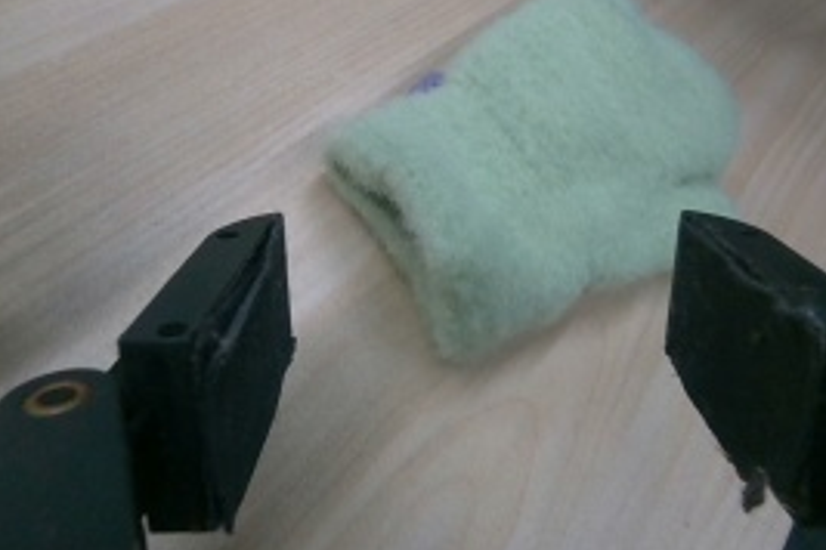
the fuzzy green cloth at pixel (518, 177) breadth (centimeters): 6.7
